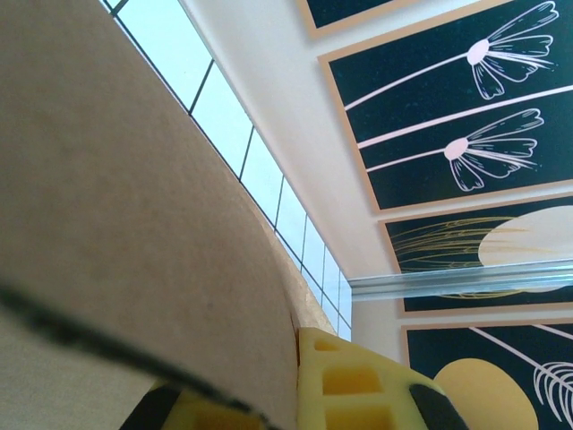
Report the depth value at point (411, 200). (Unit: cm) ~61.8 centimetres
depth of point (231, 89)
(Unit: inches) ~17.5 inches
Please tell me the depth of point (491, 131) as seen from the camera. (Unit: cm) ~48.5 centimetres
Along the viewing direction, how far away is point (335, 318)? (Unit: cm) ~66.9 centimetres
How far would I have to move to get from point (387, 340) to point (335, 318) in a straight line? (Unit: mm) ~201 millimetres
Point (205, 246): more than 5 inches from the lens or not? No
